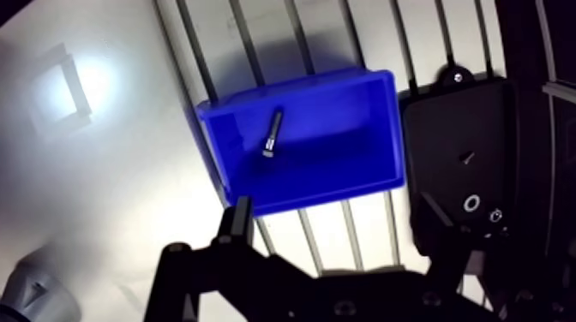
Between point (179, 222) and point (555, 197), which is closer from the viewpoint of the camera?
point (179, 222)

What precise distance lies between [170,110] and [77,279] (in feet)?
1.058

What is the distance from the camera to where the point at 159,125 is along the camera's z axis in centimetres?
32.2

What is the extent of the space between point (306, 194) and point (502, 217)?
28.6cm

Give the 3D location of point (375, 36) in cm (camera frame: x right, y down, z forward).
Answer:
(9.7, -12.5, 29.3)

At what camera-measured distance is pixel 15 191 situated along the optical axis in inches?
14.31

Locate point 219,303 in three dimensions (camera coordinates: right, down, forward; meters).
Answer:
(-0.078, 0.191, 0.418)

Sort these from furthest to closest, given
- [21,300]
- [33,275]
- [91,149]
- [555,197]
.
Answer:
[555,197], [33,275], [21,300], [91,149]

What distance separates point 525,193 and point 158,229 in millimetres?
1867

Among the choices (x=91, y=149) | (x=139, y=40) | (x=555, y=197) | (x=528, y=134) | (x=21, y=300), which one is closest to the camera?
(x=139, y=40)

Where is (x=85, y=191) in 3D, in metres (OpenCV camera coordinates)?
(-0.234, 0.033, 0.356)

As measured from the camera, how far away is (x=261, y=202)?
29.6 cm

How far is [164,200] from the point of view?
357 mm

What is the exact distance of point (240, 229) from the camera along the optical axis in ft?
0.437

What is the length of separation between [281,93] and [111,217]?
0.268m

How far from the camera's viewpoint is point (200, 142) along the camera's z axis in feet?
1.088

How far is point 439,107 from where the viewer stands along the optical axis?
1.022 ft

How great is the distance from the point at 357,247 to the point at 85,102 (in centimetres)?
36.4

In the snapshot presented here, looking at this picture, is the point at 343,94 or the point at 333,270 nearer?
the point at 343,94

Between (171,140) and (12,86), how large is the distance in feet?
0.772

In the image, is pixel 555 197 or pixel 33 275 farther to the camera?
pixel 555 197

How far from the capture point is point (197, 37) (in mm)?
299

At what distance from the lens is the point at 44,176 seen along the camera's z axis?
351mm
